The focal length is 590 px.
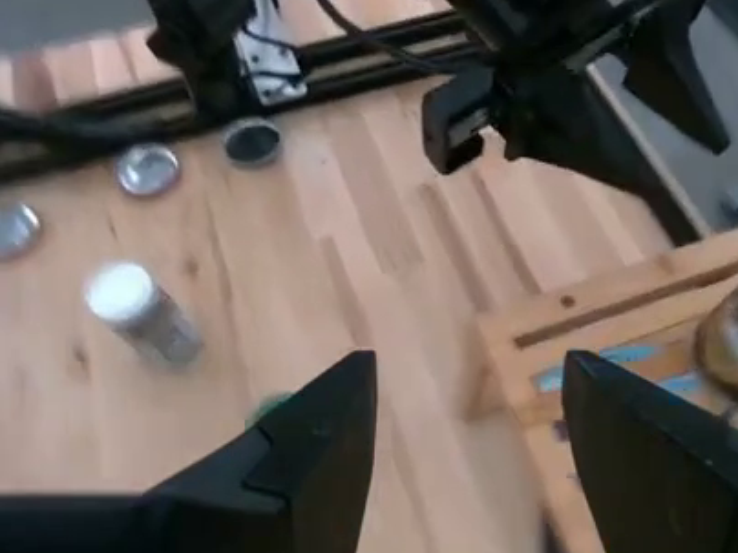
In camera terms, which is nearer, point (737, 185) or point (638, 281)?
point (638, 281)

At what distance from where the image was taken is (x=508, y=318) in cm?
33.7

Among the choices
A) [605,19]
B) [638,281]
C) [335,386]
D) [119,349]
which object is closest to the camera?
[335,386]

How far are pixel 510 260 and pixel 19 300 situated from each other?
447 millimetres

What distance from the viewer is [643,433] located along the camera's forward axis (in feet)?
0.239

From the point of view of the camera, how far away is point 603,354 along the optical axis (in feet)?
1.060

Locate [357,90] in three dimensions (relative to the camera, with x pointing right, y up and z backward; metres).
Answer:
(-0.012, 0.203, -0.651)

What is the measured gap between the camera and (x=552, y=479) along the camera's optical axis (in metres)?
0.295

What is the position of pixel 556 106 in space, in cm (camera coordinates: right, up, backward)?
(8.7, 7.9, -27.1)

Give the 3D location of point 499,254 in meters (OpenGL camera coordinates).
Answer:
(0.123, 0.021, -0.551)

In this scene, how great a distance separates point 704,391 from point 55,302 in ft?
1.720

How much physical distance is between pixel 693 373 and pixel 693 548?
29.0 centimetres

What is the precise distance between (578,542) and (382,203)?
37.5 cm

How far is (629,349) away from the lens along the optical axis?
12.74 inches

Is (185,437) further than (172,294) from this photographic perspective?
No

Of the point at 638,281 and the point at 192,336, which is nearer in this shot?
the point at 638,281

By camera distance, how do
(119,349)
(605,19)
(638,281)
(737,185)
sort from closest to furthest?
(605,19)
(638,281)
(119,349)
(737,185)

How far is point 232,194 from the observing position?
599mm

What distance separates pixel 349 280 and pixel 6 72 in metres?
0.472

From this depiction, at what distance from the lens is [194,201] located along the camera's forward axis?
1.961 ft

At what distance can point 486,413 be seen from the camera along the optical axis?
0.482 metres

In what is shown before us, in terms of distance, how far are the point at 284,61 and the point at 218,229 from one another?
0.661 ft

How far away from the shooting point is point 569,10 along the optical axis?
0.906 ft
